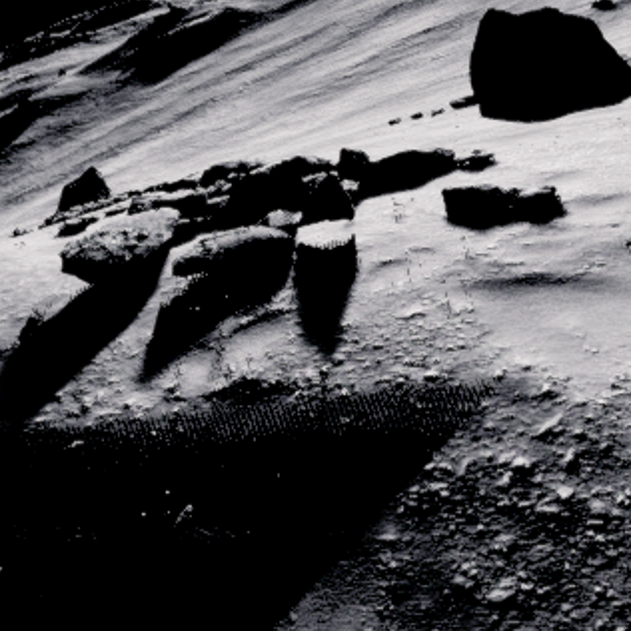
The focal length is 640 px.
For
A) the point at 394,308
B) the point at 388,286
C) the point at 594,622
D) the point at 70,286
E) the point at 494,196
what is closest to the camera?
the point at 594,622

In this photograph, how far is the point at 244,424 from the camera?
4.84 meters

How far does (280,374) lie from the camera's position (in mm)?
5119

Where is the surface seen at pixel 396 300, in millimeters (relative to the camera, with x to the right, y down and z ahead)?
(693, -162, 5563)

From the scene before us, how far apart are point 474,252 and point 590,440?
2.64 metres

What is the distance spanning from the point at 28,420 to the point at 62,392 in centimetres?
37

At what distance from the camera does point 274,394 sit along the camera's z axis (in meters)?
4.93

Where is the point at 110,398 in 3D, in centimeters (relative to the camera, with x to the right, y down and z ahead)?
(-175, 67, 557)

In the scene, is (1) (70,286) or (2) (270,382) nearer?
(2) (270,382)

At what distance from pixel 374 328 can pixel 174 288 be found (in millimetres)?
2818

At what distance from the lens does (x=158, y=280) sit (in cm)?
750

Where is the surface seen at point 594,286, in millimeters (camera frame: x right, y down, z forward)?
(2184, -258, 5075)

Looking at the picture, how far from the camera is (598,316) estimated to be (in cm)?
469

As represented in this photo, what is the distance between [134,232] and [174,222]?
0.75 m

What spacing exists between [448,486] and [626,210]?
12.3ft

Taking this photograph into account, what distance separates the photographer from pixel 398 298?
559 centimetres

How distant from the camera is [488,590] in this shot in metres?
3.49

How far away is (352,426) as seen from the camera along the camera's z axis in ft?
14.8

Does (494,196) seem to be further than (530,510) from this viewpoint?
Yes

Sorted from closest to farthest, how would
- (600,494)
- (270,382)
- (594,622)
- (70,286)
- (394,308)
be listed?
(594,622) → (600,494) → (270,382) → (394,308) → (70,286)

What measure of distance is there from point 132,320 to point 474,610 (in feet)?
14.8

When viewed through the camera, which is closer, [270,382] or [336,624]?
[336,624]

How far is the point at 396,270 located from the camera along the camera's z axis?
6100mm
